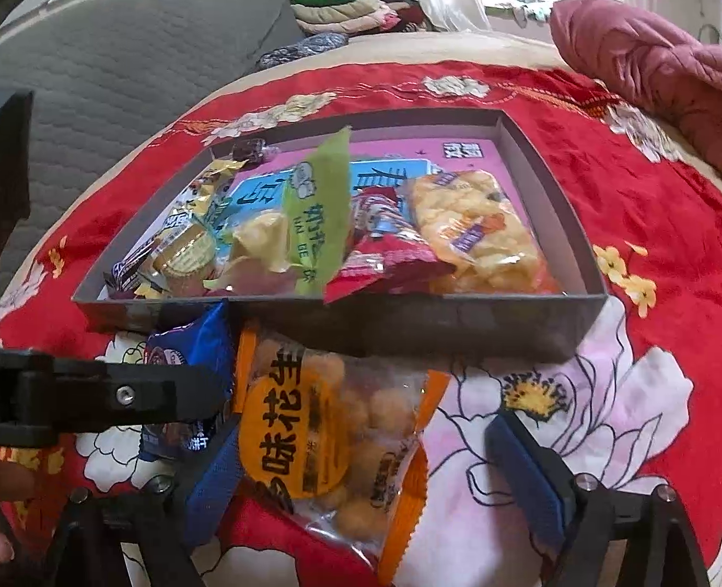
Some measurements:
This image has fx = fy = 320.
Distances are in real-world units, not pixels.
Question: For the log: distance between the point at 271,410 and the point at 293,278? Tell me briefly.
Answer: Roughly 2.8in.

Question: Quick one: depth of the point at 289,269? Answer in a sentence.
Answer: I'd estimate 5.8in.

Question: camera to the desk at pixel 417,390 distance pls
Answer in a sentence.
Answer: I don't see a desk.

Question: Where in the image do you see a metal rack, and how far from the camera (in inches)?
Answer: I don't see a metal rack.

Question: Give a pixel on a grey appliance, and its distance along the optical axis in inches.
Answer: This image doesn't seem to have a grey appliance in it.

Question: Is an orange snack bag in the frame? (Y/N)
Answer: Y

